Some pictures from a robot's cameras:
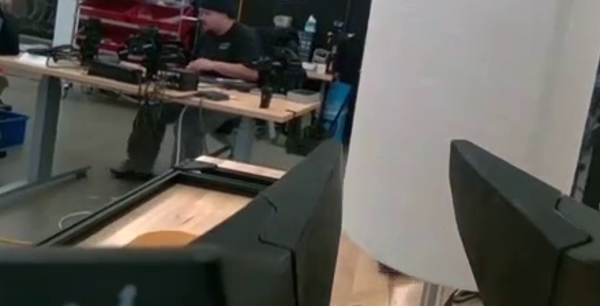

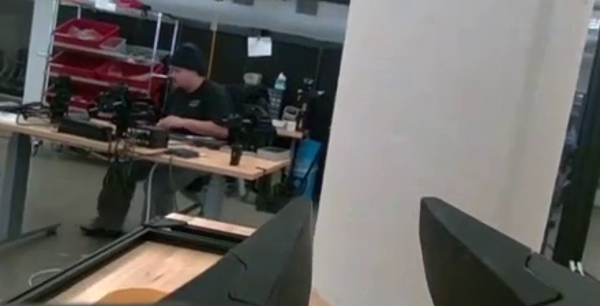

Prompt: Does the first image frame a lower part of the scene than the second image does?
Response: yes

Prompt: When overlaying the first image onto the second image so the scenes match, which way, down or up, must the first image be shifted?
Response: down

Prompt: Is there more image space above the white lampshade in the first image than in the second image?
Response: no

